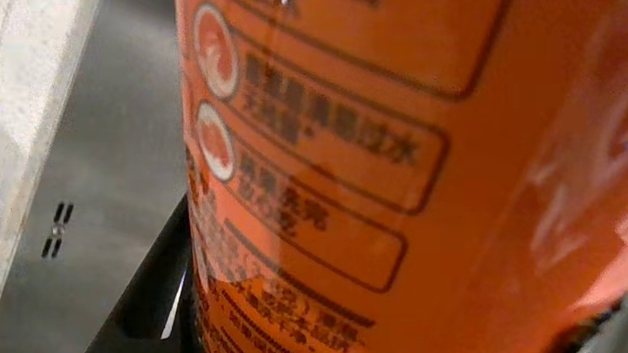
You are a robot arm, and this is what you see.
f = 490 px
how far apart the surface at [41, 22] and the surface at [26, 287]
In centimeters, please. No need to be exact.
21 cm

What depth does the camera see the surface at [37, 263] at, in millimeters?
375 mm

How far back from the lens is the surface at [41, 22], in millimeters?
374 mm

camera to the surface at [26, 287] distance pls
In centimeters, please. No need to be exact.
37 cm

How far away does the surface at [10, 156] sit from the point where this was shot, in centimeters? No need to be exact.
36 cm

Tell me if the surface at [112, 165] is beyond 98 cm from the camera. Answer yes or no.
No

